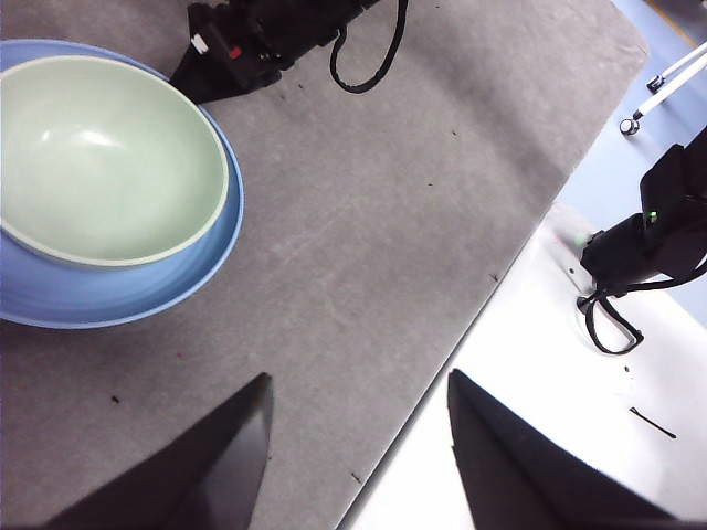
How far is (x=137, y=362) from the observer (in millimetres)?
307

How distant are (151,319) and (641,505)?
30.6cm

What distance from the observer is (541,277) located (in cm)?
48.7

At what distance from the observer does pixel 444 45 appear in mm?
575

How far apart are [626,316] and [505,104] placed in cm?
26.8

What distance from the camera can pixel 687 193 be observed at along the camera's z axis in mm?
408

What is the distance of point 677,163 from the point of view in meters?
0.421

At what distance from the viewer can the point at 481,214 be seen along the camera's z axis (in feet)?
1.600

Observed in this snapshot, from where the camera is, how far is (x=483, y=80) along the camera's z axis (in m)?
0.580

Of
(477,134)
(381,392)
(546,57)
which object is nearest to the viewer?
(381,392)

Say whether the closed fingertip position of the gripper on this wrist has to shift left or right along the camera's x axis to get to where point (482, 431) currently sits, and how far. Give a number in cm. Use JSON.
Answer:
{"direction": "right", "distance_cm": 2.1}

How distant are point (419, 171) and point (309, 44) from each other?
6.67 inches

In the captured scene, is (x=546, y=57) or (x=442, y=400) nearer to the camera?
(x=442, y=400)

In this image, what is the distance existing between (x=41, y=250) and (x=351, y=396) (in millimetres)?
211

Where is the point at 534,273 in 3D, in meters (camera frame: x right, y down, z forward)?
(0.166, 0.007, 0.485)

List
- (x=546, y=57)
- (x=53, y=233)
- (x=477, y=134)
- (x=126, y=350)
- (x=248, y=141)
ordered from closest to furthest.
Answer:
(x=53, y=233) < (x=126, y=350) < (x=248, y=141) < (x=477, y=134) < (x=546, y=57)

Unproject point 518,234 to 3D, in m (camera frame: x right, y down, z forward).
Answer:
(0.156, -0.031, 0.499)

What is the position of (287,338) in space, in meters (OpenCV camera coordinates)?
(-0.052, 0.051, 0.354)

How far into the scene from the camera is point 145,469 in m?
0.080

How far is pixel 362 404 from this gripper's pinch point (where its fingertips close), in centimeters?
24.4

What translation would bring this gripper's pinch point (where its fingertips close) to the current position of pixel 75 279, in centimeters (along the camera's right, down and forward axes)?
(-15.1, -2.2, 14.2)

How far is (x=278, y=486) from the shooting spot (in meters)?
0.312

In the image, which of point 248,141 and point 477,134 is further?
point 477,134

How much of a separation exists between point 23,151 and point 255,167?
157 millimetres

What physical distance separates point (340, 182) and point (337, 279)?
0.091 meters

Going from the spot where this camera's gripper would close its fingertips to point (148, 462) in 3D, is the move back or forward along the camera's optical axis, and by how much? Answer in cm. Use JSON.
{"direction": "back", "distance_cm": 4.1}

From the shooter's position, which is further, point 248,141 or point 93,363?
point 248,141
